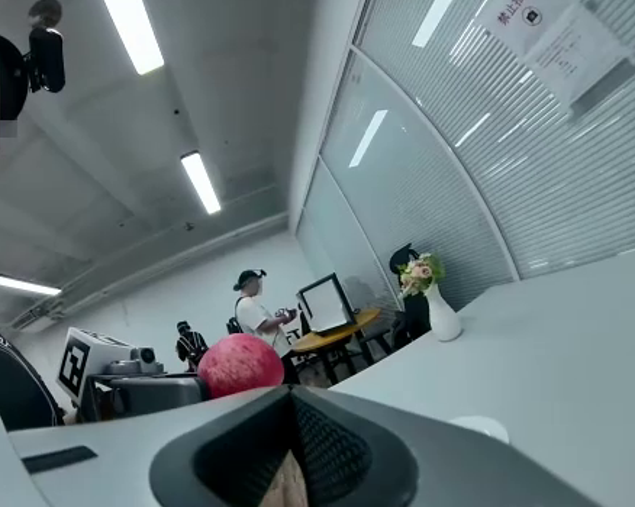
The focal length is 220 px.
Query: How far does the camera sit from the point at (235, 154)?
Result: about 10.9 feet
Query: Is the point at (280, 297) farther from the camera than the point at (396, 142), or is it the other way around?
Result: the point at (280, 297)
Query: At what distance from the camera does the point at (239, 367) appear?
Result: about 0.5 feet
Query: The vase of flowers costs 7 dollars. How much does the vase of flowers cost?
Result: 7 dollars
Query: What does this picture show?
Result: It shows a tilted view across a white tabletop in a bright room, with a round reddish object, a vase of flowers and several people in the background.
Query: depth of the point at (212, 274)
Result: about 12.8 feet
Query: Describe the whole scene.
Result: This is a tilted, wide-angle view of an indoor room with bright ceiling lights and a glass partition with blinds on the right. A round, pinkish-red object sits near the middle by some dark equipment, and a white vase of flowers stands on a white surface to the right. People wearing dark caps are in the background, one of them in a white shirt near a yellowish table, and a dark gripper is at the bottom of the view.
